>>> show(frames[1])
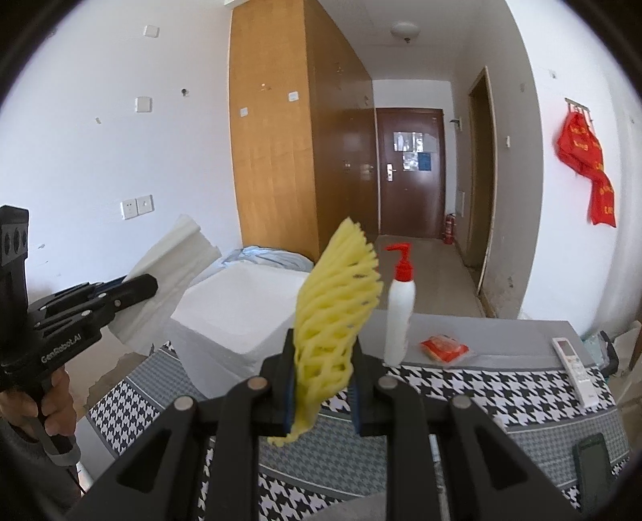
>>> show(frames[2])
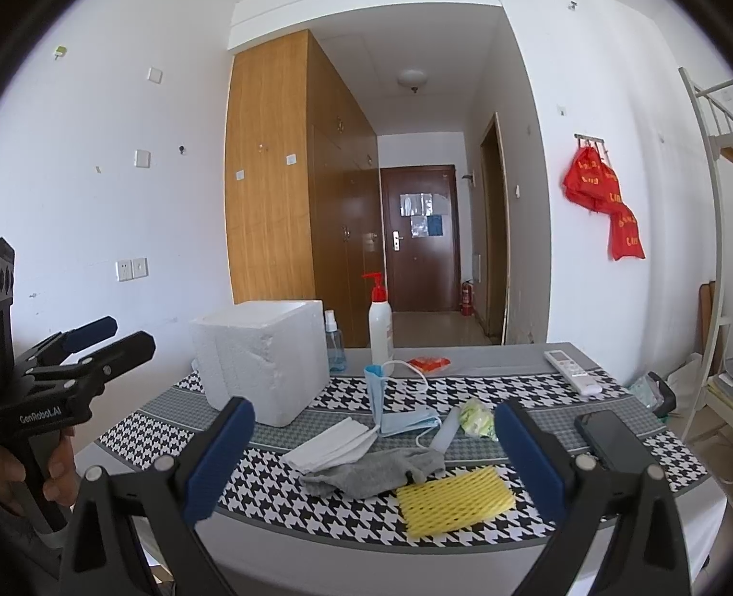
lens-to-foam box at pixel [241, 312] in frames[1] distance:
31.6 centimetres.
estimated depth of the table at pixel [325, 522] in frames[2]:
22.8 centimetres.
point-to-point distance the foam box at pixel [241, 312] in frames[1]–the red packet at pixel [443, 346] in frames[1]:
32.8 centimetres.
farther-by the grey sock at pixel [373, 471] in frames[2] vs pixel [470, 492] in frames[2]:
5.8 centimetres.
